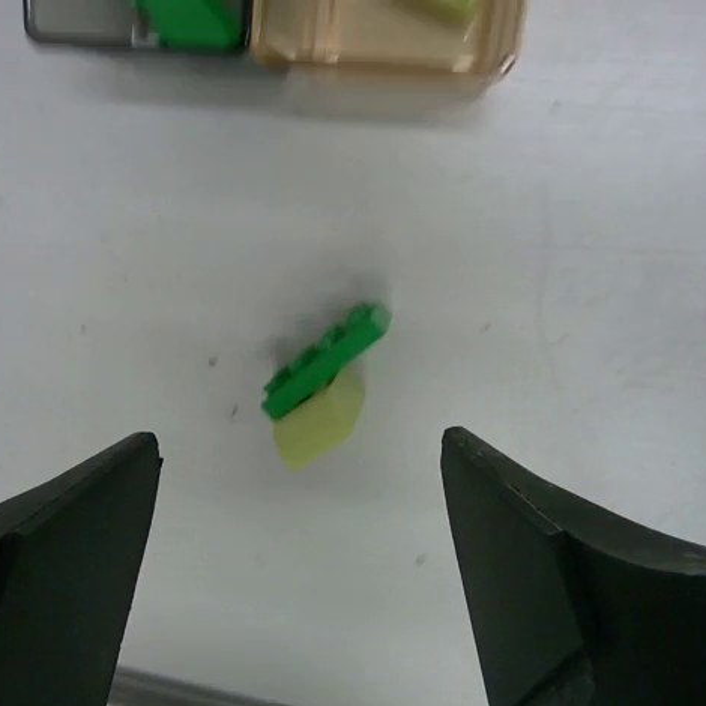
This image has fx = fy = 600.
As viewed by the camera, the small dark green lego located at column 365, row 326 sits, relative to the gripper fingers, on the right.
Toward the pale yellow-green lego located at column 322, row 421, the small dark green lego located at column 365, row 326 needs a camera-frame move of 17 mm to the left, 38 mm down and 4 mm forward.
